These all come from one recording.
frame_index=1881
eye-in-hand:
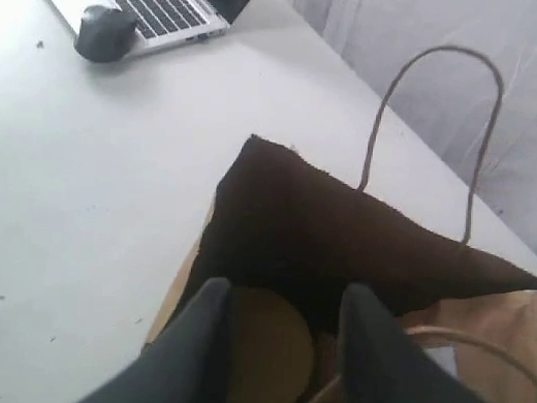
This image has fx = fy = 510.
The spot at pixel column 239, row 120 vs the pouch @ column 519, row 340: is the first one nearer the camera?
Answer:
Nope.
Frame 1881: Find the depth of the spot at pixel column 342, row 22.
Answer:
97.1 cm.
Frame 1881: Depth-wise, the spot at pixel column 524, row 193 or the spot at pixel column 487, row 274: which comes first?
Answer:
The spot at pixel column 487, row 274.
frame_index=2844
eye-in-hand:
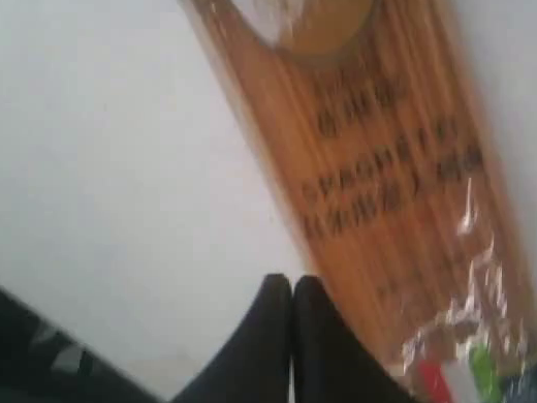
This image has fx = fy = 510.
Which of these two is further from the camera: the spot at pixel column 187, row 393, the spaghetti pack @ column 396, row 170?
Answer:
The spaghetti pack @ column 396, row 170.
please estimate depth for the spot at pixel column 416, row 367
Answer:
24.0 cm.
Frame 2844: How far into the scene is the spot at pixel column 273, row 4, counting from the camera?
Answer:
16.4 cm.
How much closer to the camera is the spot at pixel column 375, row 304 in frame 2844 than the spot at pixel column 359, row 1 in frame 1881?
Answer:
69.1 cm.
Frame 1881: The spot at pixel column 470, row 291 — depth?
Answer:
30.4 cm.
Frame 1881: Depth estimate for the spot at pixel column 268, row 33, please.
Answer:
84.3 cm.
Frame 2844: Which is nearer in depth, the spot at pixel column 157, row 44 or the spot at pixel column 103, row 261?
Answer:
The spot at pixel column 157, row 44.
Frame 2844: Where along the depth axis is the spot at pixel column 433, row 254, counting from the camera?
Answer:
21.2 cm.
